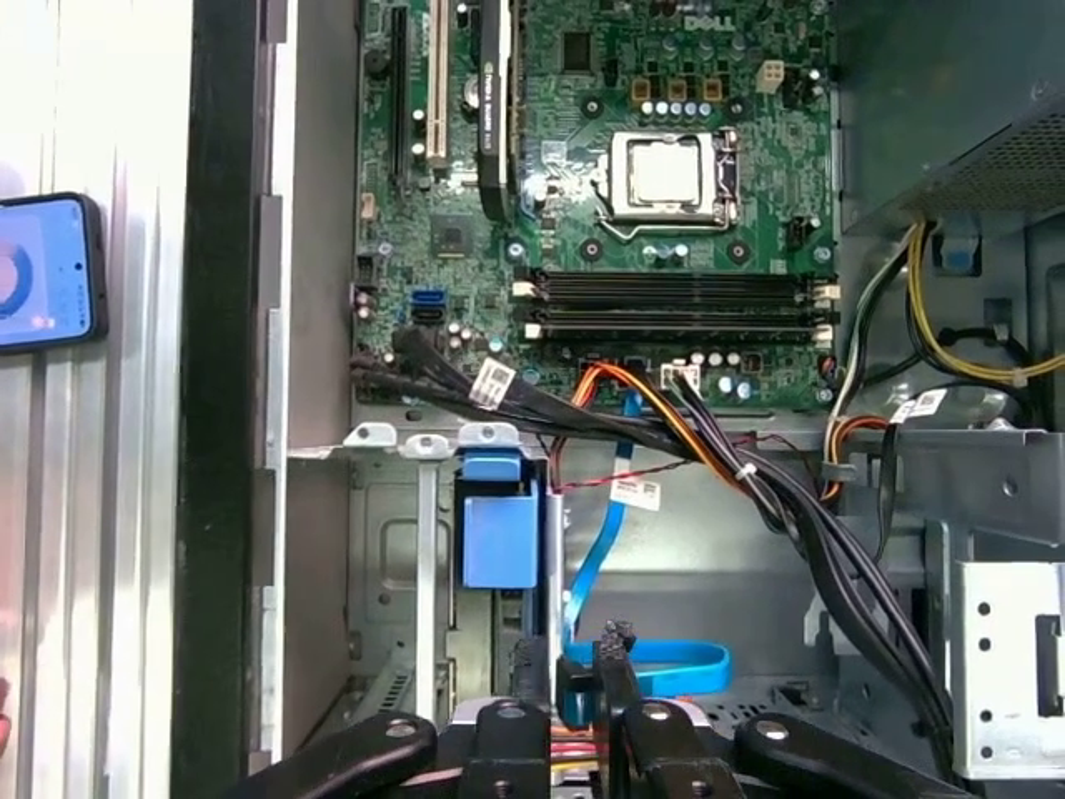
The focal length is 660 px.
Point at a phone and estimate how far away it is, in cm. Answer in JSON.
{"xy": [54, 298], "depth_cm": 33.6}
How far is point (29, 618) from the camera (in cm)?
34.5
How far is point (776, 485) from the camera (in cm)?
27.6
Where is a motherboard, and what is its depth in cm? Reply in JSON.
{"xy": [596, 175], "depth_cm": 33.5}
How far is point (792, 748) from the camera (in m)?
0.11
